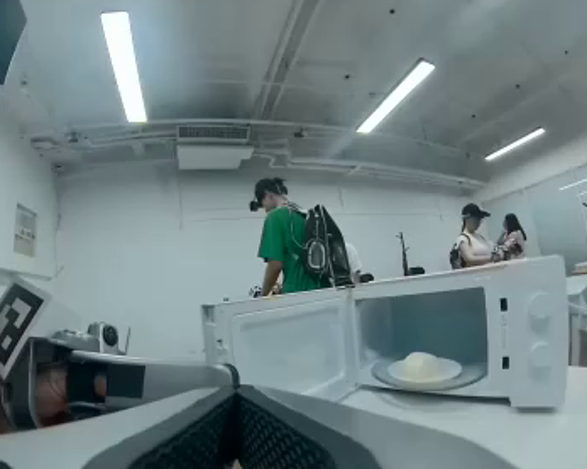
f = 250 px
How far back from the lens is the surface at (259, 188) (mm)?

about 1835 mm

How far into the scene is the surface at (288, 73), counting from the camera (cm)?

about 275.4 cm

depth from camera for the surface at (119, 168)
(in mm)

about 3152 mm

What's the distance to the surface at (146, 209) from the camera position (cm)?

about 317.2 cm

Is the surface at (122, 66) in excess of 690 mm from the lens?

yes

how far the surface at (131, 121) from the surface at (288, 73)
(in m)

about 1.810 m

